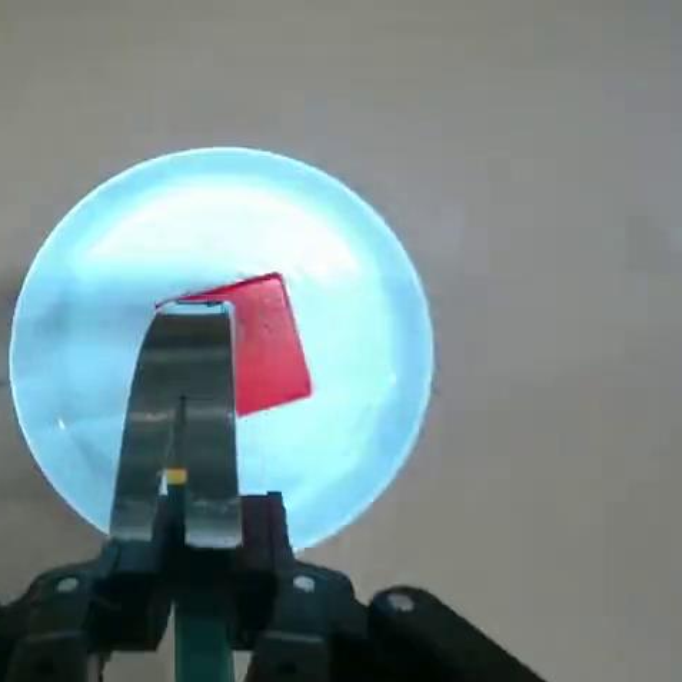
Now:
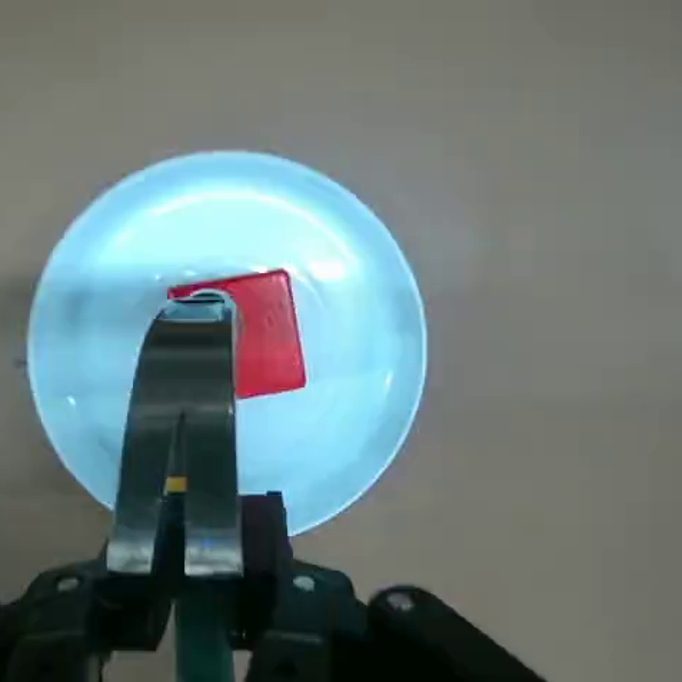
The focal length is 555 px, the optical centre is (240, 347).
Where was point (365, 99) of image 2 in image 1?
[358, 89]
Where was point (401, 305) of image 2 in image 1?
[404, 304]
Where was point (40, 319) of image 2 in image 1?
[22, 334]
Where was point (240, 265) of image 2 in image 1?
[233, 269]
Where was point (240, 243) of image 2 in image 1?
[233, 245]
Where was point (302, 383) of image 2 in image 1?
[306, 393]
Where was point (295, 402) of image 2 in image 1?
[298, 414]
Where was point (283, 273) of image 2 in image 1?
[278, 277]
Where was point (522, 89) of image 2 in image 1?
[520, 74]
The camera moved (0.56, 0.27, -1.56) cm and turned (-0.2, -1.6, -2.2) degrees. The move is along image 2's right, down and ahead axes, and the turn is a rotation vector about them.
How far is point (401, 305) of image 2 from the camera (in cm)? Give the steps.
Same point in image 1: (404, 304)
Lens distortion: small
Without the rotation = (404, 304) rotated by (0.2, 1.6, 2.2) degrees = (423, 308)
Parallax in x = 423 - 401 = 22 px
Pixels from centre = 423 - 240 = 183 px
Depth = (focal length × move right - pixels from centre × move ahead) / parallax = (555 × 0.56 - 183 × (-1.56)) / 22 = (310.8 - (-285.48)) / 22 = 596.28 / 22 = 27.1 cm
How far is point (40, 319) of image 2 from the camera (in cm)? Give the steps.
Same point in image 1: (22, 334)
Lens distortion: small
Without the rotation = (22, 334) rotated by (0.2, 1.6, 2.2) degrees = (40, 324)
Parallax in y = 324 - 319 = 5 px, too small to triangulate
Depth by eye ≈ 25.4 cm
